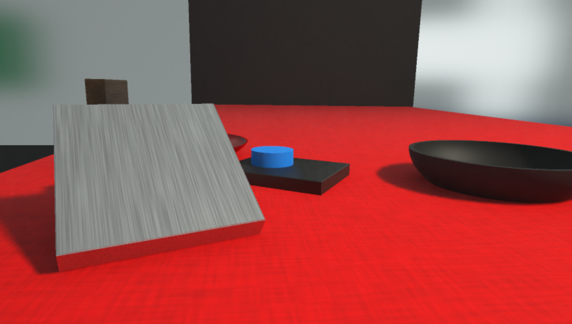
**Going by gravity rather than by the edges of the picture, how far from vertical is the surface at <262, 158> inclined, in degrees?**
0 deg

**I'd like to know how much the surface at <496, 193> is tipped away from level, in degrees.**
48 deg

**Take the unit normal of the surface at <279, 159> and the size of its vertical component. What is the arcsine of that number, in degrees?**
0 deg

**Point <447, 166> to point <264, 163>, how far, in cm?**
12.8 cm

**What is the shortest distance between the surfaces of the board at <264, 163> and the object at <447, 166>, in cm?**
4.7 cm

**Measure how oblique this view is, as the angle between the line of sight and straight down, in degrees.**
79 deg

